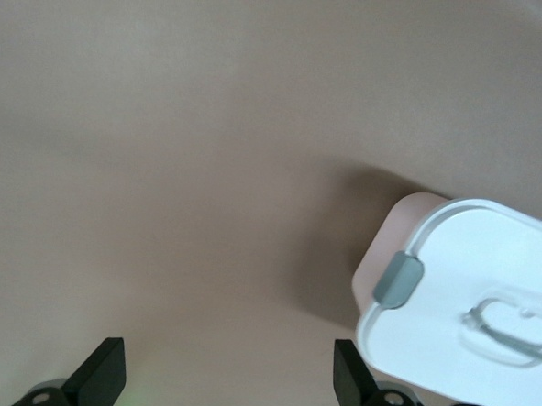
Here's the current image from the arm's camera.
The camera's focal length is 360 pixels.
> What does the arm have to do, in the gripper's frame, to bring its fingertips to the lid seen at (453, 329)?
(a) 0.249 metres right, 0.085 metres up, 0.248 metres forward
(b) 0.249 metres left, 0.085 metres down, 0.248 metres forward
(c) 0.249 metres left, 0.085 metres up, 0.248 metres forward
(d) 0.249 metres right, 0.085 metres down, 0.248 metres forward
(d)
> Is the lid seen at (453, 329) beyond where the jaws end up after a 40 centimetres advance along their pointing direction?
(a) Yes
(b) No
(b)
